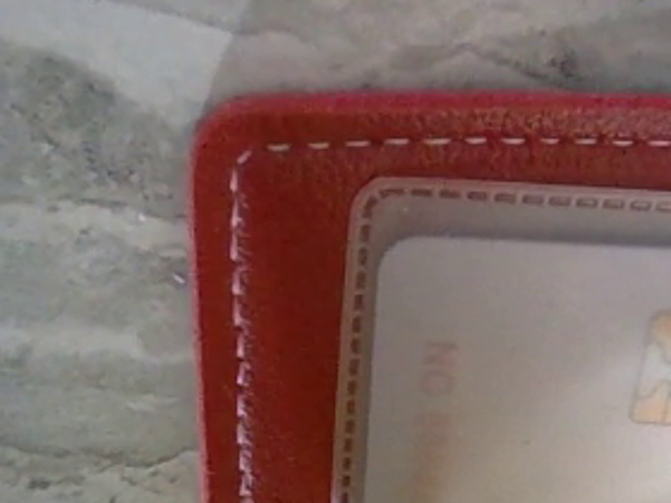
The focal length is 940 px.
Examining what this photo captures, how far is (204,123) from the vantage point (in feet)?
0.228

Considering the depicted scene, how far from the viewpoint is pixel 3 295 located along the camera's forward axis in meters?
0.072

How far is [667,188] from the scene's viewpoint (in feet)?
0.252

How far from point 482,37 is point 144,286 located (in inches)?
1.29

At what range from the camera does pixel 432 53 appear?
2.84 inches

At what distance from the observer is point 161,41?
0.066 m

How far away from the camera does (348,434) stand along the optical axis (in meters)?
0.082

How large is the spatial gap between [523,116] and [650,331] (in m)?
0.022

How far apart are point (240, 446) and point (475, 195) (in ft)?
0.098

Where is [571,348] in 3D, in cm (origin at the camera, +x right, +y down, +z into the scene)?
(2.0, 0.8, 7.9)

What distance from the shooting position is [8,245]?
0.230 feet

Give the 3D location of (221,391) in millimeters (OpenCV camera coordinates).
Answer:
(-9, 12, 79)

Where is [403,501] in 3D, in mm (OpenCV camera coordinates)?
(6, 23, 84)

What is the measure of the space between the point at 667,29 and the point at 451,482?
0.043 meters

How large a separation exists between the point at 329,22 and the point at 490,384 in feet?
0.108

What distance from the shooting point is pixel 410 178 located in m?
0.073

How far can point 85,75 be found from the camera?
6.6cm
